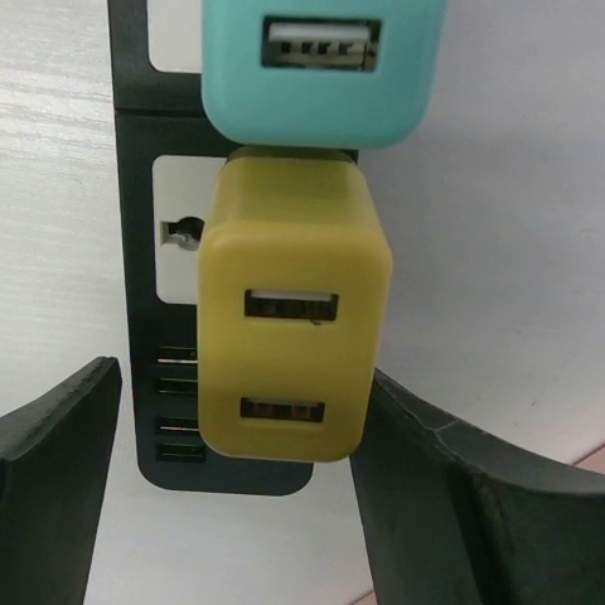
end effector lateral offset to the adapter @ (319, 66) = right: 1.1 cm
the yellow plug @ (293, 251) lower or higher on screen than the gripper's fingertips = higher
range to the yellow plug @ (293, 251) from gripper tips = 8.3 cm
